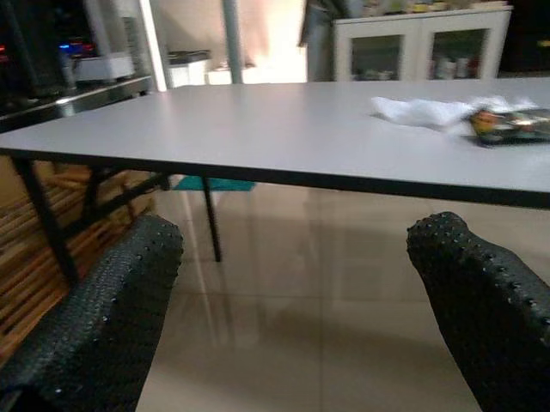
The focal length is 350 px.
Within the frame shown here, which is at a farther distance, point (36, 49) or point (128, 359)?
point (36, 49)

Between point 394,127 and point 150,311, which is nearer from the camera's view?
point 150,311

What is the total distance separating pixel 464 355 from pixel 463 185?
27.5cm

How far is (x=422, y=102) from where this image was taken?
476 millimetres

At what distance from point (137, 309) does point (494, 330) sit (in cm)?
7.0

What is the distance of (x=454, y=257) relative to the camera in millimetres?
80

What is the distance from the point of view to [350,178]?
34.9cm

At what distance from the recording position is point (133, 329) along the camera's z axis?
0.227 ft

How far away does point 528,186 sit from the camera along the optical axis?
303mm

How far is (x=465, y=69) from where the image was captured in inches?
57.04

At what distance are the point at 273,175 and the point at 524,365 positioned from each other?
33.2 cm

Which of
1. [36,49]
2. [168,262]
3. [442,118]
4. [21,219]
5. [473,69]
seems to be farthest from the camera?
[473,69]

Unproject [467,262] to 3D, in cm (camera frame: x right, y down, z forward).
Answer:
(4.2, 1.3, 7.6)

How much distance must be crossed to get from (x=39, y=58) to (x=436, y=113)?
113.2 centimetres

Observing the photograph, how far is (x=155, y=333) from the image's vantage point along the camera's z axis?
0.08 m

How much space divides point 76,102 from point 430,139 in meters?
1.16

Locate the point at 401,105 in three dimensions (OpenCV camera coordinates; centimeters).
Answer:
(18.9, -14.4, 52.1)

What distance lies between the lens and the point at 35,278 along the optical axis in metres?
0.83

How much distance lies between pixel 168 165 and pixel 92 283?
0.38 meters

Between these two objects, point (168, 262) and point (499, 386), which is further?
point (168, 262)

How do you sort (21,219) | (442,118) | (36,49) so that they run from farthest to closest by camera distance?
(36,49) → (21,219) → (442,118)

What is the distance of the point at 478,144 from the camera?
0.41 m

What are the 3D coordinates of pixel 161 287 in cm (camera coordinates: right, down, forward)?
(-2.7, 2.1, 8.4)
